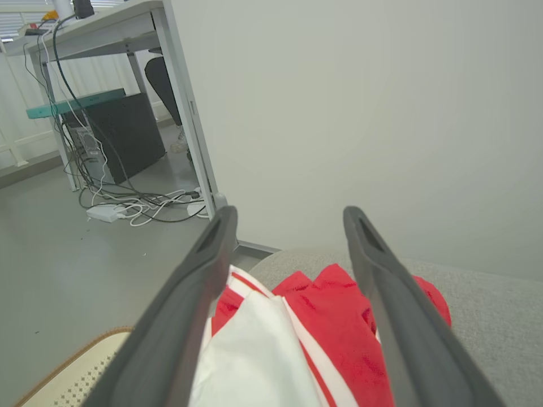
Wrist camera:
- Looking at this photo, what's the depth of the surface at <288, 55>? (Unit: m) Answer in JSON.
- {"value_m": 0.54}
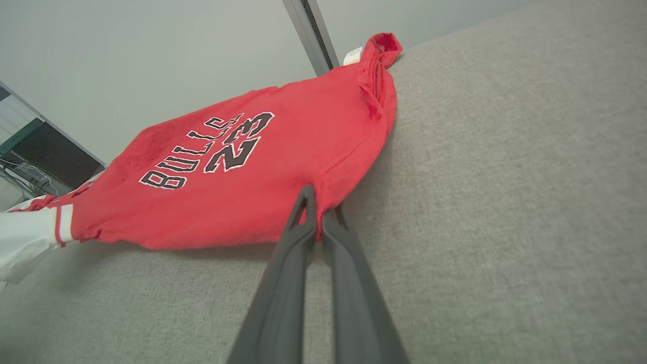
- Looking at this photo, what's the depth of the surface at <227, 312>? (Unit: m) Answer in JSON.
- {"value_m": 0.15}
